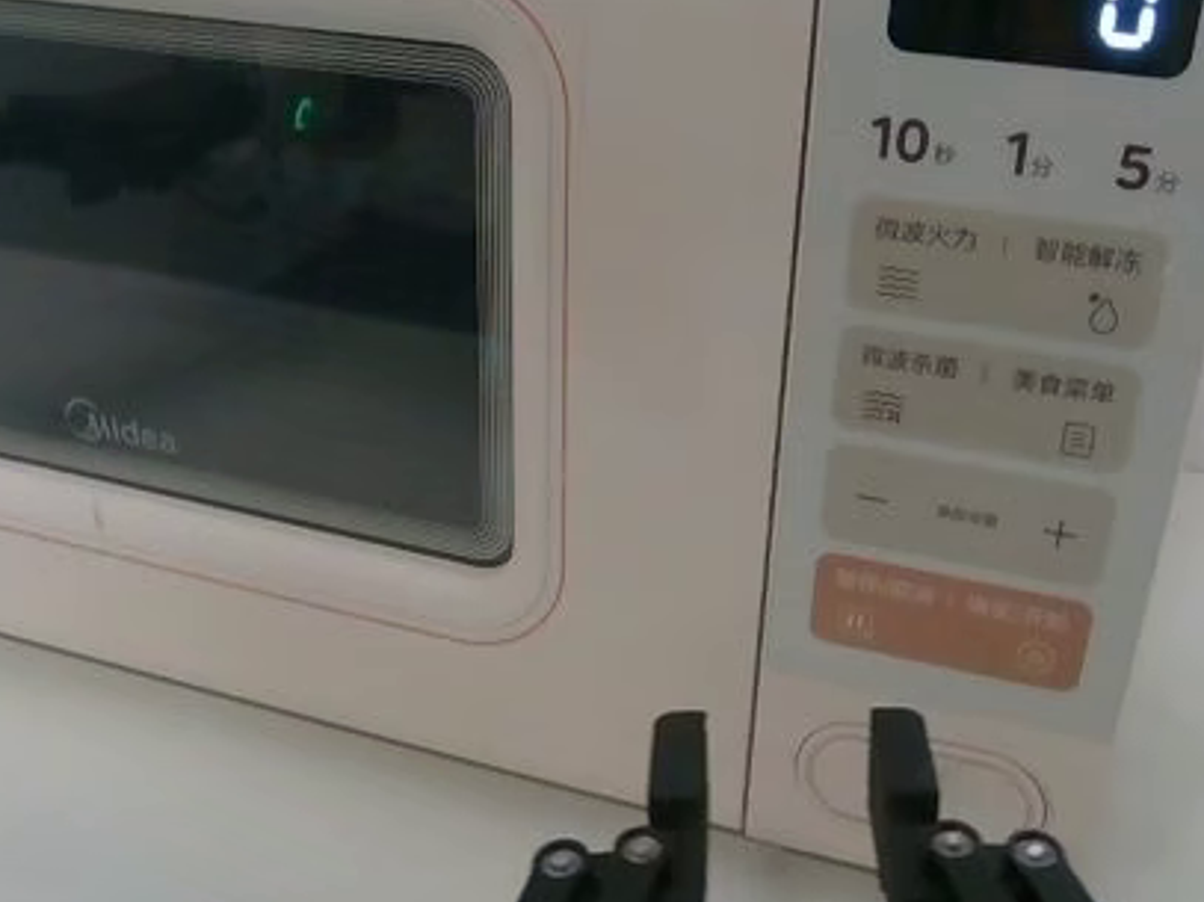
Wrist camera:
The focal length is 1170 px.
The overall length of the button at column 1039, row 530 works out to six centimetres.
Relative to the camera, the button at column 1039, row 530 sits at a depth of twenty-four centimetres.
